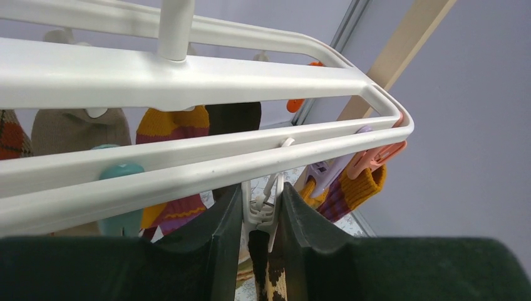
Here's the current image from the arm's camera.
fingers to the white clip at (260, 209) how far
Report lengths in metres.
0.015 metres.
